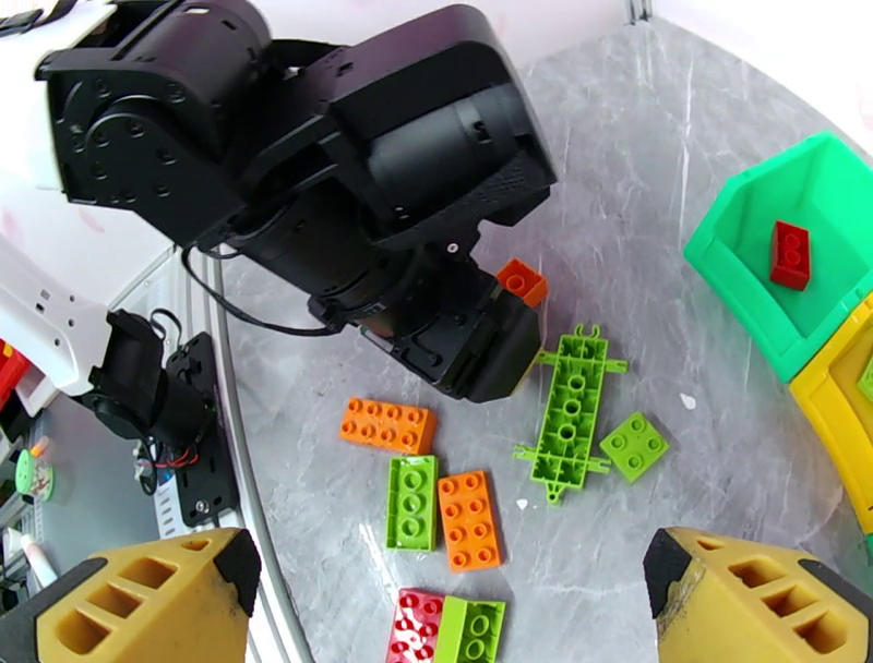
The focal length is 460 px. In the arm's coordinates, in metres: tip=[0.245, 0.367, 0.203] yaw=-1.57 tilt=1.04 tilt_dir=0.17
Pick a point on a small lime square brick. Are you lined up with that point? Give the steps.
Small lime square brick: pixel (635, 446)
Where the gripper would land if it went straight down: (541, 571)
Gap right in the picture ≈ 0.064 m
Gap up in the picture ≈ 0.067 m
Picture right, in the arm's axes = (cos(yaw), sin(yaw)) = (cos(-1.57), sin(-1.57)) = (0.001, -1.000)
Picture up, in the arm's axes = (-sin(yaw), cos(yaw)) = (1.000, 0.001)
Move = gap right × picture right + gap up × picture up = 0.064 × (0.001, -1.000) + 0.067 × (1.000, 0.001) = (0.067, -0.064) m
New position = tip + move = (0.245, 0.367) + (0.067, -0.064) = (0.312, 0.303) m
Length of the move = √(0.067² + (-0.064)²) = 0.093 m
Lined up (within 0.02 m)? 0.093 ≥ 0.02, so no
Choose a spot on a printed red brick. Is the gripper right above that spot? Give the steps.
Printed red brick: pixel (413, 633)
Where the gripper would land if it went straight down: (541, 571)
Gap right in the picture ≈ -0.077 m
Gap up in the picture ≈ -0.038 m
Picture right, in the arm's axes = (cos(yaw), sin(yaw)) = (cos(-1.57), sin(-1.57)) = (0.001, -1.000)
Picture up, in the arm's axes = (-sin(yaw), cos(yaw)) = (1.000, 0.001)
Move = gap right × picture right + gap up × picture up = -0.077 × (0.001, -1.000) + (-0.038) × (1.000, 0.001) = (-0.038, 0.077) m
New position = tip + move = (0.245, 0.367) + (-0.038, 0.077) = (0.207, 0.444) m
Length of the move = √((-0.038)² + 0.077²) = 0.086 m
Lined up (within 0.02 m)? 0.086 ≥ 0.02, so no
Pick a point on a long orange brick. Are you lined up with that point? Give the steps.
Long orange brick: pixel (386, 424)
Where the gripper would land if it went straight down: (541, 571)
Gap right in the picture ≈ -0.096 m
Gap up in the picture ≈ 0.103 m
Picture right, in the arm's axes = (cos(yaw), sin(yaw)) = (cos(-1.57), sin(-1.57)) = (0.001, -1.000)
Picture up, in the arm's axes = (-sin(yaw), cos(yaw)) = (1.000, 0.001)
Move = gap right × picture right + gap up × picture up = -0.096 × (0.001, -1.000) + 0.103 × (1.000, 0.001) = (0.103, 0.096) m
New position = tip + move = (0.245, 0.367) + (0.103, 0.096) = (0.348, 0.463) m
Length of the move = √(0.103² + 0.096²) = 0.141 m
Lined up (within 0.02 m)? 0.141 ≥ 0.02, so no
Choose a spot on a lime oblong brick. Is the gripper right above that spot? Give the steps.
Lime oblong brick: pixel (413, 498)
Where the gripper would land if it went straight down: (541, 571)
Gap right in the picture ≈ -0.081 m
Gap up in the picture ≈ 0.053 m
Picture right, in the arm's axes = (cos(yaw), sin(yaw)) = (cos(-1.57), sin(-1.57)) = (0.001, -1.000)
Picture up, in the arm's axes = (-sin(yaw), cos(yaw)) = (1.000, 0.001)
Move = gap right × picture right + gap up × picture up = -0.081 × (0.001, -1.000) + 0.053 × (1.000, 0.001) = (0.053, 0.081) m
New position = tip + move = (0.245, 0.367) + (0.053, 0.081) = (0.298, 0.448) m
Length of the move = √(0.053² + 0.081²) = 0.097 m
Lined up (within 0.02 m)? 0.097 ≥ 0.02, so no
